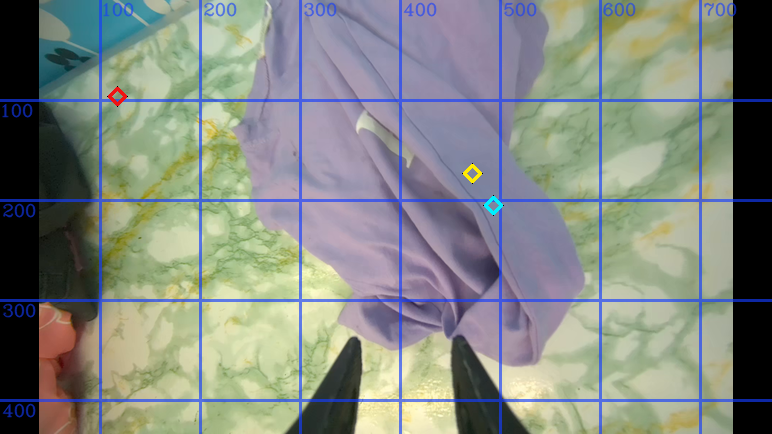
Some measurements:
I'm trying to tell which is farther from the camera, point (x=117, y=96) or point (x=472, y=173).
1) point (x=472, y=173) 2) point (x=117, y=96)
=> 2
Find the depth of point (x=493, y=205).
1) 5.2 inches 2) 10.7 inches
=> 1
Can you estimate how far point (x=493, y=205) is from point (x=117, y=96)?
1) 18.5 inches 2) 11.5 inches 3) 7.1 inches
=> 1
